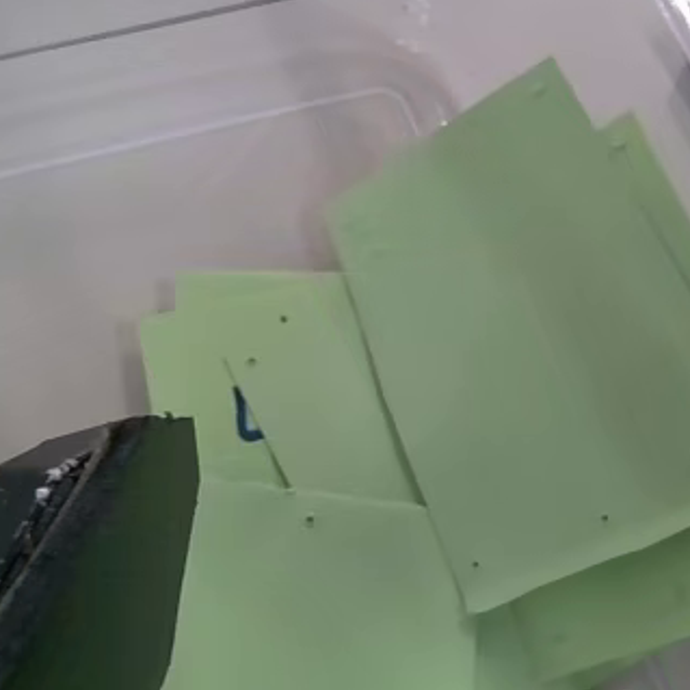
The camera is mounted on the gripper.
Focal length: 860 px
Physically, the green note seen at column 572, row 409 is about 8.4 cm in length.
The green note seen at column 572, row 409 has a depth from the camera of 14.4 cm.
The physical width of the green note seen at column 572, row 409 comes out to 5.4 cm.
